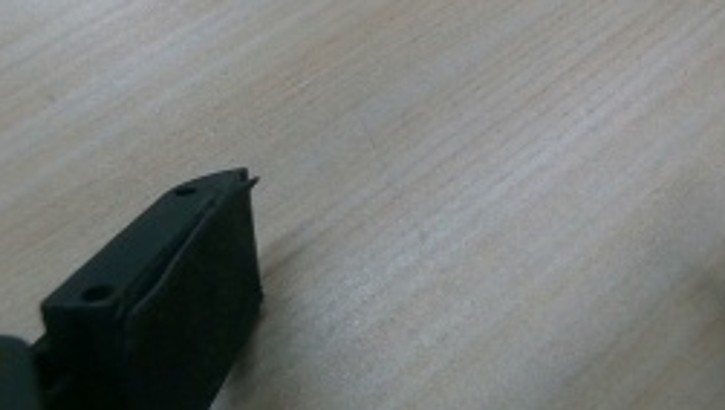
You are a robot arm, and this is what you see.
**Distance of pixel (541, 76) from the lens in millimetres?**
About 125 mm from the camera.

**Can you tell if pixel (642, 151) is more than 70 mm away from the camera? (Y/N)**
Y

**How far away from the viewer does pixel (313, 76) sit in millimetres?**
Around 130 mm.

**What's the 3D distance pixel (472, 220) to pixel (541, 76) in millimetres?**
They're about 36 mm apart.

**Answer this for the image: pixel (382, 47) closer to the camera than pixel (518, 252)? (Y/N)**
N

**how far pixel (313, 76) from pixel (518, 252)
Give it in millimetres.**
55 mm or so.

